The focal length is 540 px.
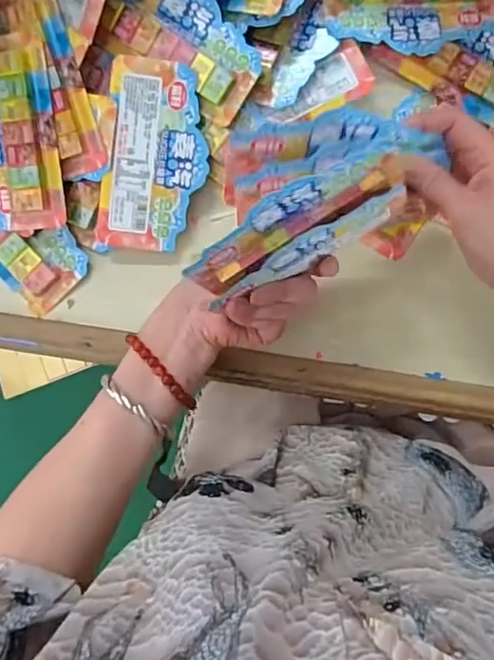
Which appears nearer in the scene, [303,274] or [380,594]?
[380,594]

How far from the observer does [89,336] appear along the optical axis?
0.445 meters

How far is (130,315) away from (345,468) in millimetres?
204

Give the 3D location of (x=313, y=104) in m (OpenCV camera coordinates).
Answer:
(0.054, -0.185, 0.415)

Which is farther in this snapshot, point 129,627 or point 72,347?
point 72,347

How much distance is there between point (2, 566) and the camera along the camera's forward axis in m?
0.341

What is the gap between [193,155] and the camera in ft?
1.356

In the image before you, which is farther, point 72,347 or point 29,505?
point 72,347

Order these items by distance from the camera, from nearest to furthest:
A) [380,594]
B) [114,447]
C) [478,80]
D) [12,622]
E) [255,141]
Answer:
[380,594] → [12,622] → [255,141] → [114,447] → [478,80]

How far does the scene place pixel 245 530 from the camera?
11.82 inches

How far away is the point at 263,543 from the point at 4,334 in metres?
0.284

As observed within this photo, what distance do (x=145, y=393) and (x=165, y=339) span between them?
0.038 metres

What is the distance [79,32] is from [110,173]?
0.108 m

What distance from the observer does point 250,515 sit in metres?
0.322

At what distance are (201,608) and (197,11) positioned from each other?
1.276 ft

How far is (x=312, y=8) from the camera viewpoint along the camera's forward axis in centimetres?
40.4

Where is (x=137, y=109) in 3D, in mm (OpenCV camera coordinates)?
(-84, -172, 401)

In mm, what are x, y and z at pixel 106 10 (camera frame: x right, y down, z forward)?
(-108, -247, 391)

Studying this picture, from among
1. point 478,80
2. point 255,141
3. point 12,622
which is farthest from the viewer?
point 478,80

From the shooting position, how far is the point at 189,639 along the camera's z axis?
232 mm

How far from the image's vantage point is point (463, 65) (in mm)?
406

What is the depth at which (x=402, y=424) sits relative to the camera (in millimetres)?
498

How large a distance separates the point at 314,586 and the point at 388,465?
20.0 centimetres
